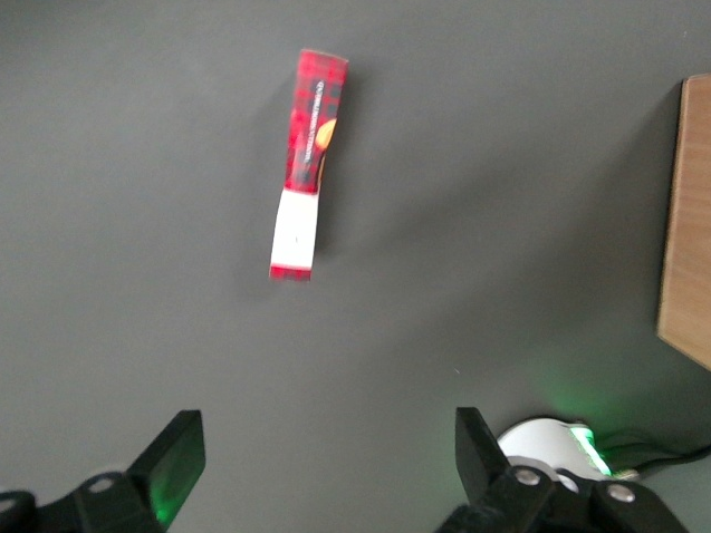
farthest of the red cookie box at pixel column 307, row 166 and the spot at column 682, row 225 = spot at column 682, row 225
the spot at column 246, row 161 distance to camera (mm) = 477
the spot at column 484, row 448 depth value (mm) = 116
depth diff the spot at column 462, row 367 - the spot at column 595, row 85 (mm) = 118
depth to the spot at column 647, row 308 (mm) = 609
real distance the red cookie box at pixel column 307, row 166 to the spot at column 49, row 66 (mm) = 279
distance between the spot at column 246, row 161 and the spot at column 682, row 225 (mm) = 544
